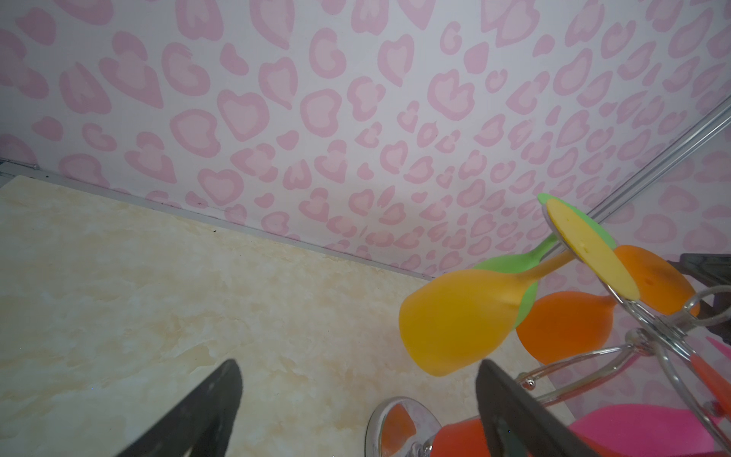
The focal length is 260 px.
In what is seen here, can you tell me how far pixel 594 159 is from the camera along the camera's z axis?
611mm

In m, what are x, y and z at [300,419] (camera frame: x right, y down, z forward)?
(-0.069, 0.225, 0.322)

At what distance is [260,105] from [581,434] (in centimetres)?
46.4

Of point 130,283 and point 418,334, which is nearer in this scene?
point 418,334

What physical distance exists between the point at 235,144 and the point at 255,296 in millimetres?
234

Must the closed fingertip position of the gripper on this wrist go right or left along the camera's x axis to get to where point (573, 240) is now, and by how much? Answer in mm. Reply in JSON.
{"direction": "right", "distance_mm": 142}

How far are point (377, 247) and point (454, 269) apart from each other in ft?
0.93

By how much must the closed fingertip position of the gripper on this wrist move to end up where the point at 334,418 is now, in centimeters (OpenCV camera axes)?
(-2.7, 18.7, 24.9)

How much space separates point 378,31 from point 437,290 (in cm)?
34.9

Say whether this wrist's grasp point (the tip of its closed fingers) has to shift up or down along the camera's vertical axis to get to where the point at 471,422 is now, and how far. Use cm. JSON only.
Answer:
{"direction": "down", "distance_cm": 9.1}

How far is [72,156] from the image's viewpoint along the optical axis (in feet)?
1.25

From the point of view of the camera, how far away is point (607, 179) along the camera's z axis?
663 mm

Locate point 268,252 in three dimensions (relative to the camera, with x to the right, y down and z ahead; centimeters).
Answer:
(-16.4, 4.2, 48.2)

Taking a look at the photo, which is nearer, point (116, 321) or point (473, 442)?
point (473, 442)

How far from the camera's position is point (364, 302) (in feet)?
1.71

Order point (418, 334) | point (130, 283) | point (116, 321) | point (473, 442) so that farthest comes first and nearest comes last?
point (130, 283) → point (116, 321) → point (418, 334) → point (473, 442)

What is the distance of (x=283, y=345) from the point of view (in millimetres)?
375

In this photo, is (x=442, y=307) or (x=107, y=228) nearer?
(x=442, y=307)

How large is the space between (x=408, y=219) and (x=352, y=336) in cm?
28.4

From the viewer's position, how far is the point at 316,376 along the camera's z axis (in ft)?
1.21

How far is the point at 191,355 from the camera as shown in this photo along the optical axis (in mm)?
309

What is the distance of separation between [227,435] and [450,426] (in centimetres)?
19.7

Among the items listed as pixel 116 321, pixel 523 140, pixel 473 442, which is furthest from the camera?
pixel 523 140

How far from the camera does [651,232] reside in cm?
63.8

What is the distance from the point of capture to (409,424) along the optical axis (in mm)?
370

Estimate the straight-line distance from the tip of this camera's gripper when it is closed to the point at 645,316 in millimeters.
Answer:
244

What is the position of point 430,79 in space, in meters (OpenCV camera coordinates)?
(0.124, -0.233, 0.426)
